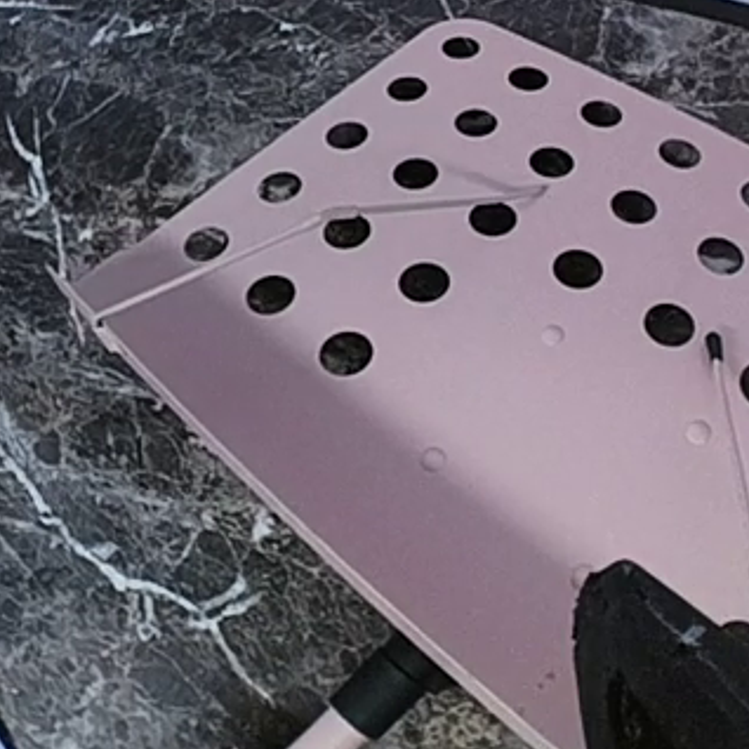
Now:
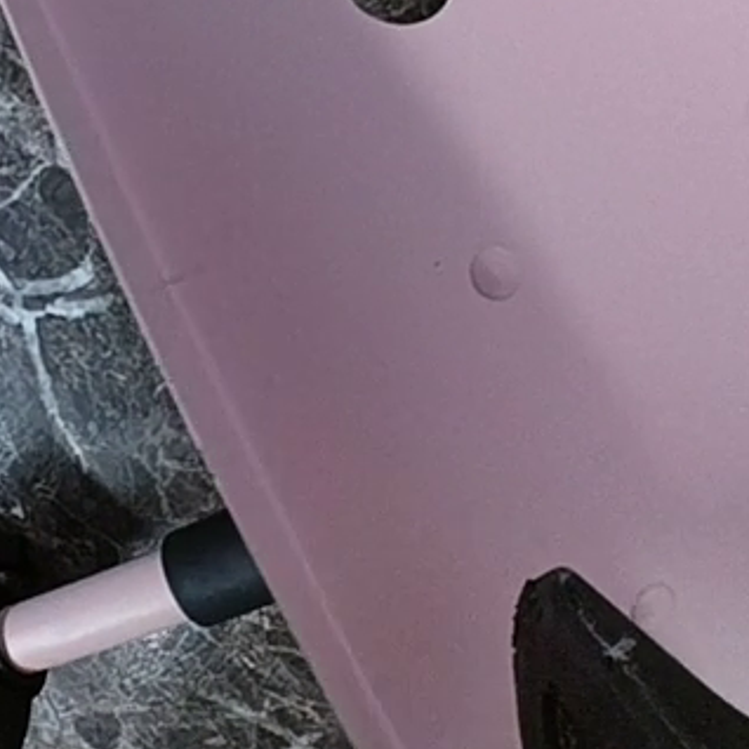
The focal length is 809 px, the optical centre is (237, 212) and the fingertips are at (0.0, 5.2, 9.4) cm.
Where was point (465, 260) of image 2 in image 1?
[417, 462]
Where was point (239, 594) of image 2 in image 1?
[391, 702]
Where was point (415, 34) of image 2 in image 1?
[360, 377]
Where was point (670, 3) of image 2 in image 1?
[483, 308]
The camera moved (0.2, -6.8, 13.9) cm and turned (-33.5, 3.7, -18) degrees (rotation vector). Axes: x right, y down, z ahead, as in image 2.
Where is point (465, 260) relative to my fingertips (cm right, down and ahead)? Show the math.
Same point in image 1: (417, 462)
Lens distortion: too large to triangulate
Estimated depth: about 12.6 cm
Right of the camera = (x - centre x) * depth / focal length = (465 - 237) * 12.6 / 809 = 3.6 cm
Down from the camera = (y - centre y) * depth / focal length = (260 - 212) * 12.6 / 809 = 0.7 cm
Offset = (right, down, depth) - fingertips = (3.6, 0.7, 12.6) - (0.0, 5.2, 9.4) = (3.6, -4.5, 3.2) cm
Is that point where the fingertips would close? no
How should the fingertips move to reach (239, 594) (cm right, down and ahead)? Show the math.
Same point in image 1: (391, 702)
Lens distortion: too large to triangulate
Estimated depth: about 16.3 cm
Right of the camera: about 0.0 cm
Down from the camera: about 8.3 cm
Offset = (right, down, depth) - fingertips = (0.0, 8.3, 16.3) - (0.0, 5.2, 9.4) = (0.0, 3.1, 6.9) cm
Is that point where the fingertips would close? no
